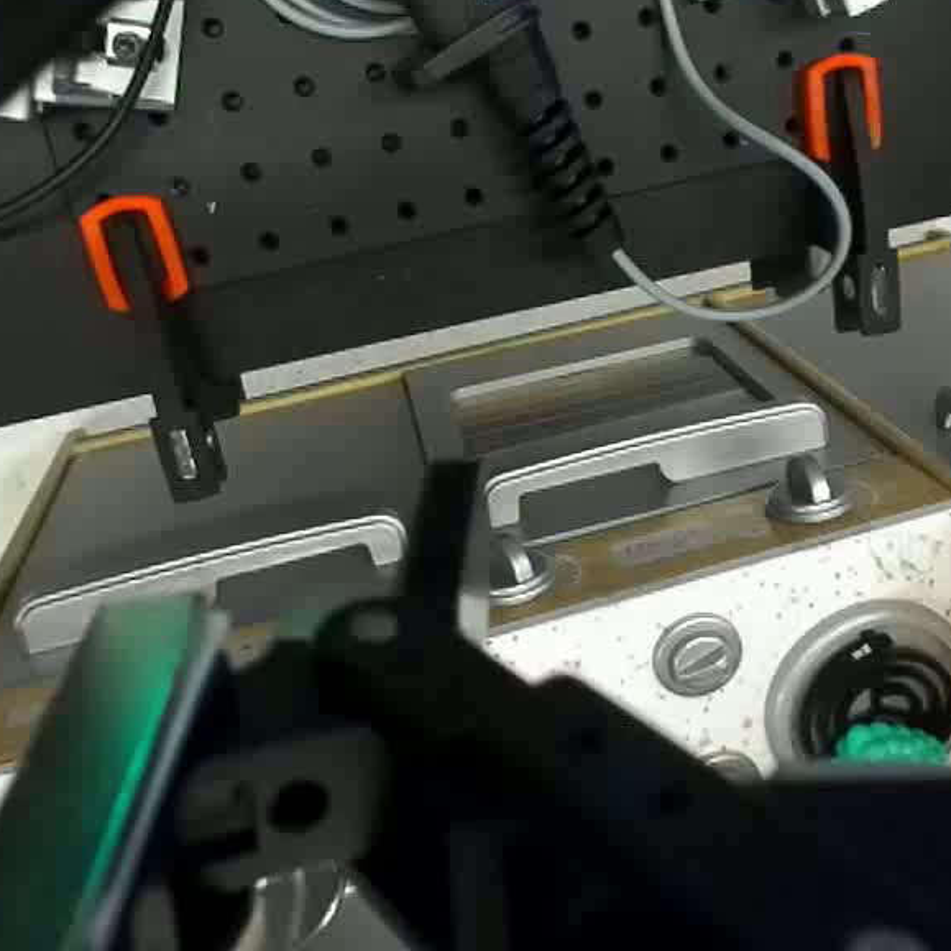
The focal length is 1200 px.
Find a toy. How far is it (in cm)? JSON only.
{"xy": [891, 741], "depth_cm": 71.5}
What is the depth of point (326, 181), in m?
0.436
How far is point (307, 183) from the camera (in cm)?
43.5
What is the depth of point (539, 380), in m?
1.118
